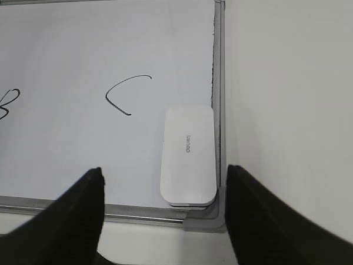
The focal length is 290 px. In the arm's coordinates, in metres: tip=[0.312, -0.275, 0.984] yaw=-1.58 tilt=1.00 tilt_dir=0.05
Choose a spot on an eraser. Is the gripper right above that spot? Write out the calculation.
Eraser: pixel (189, 154)
Where the gripper would land: (179, 262)
Error right in the picture: about 0.016 m
Error up in the picture: about 0.107 m
Picture right, in the arm's axes = (cos(yaw), sin(yaw)) = (cos(-1.58), sin(-1.58)) = (-0.009, -1.000)
Picture up, in the arm's axes = (-sin(yaw), cos(yaw)) = (1.000, -0.009)
Move = error right * picture right + error up * picture up = 0.016 * (-0.009, -1.000) + 0.107 * (1.000, -0.009) = (0.107, -0.017) m
Goal = tip + move = (0.312, -0.275) + (0.107, -0.017) = (0.419, -0.292) m
Distance to move = sqrt(0.107^2 + (-0.017)^2) = 0.108 m
Lined up (within 0.02 m)? 0.108 >= 0.02, so no
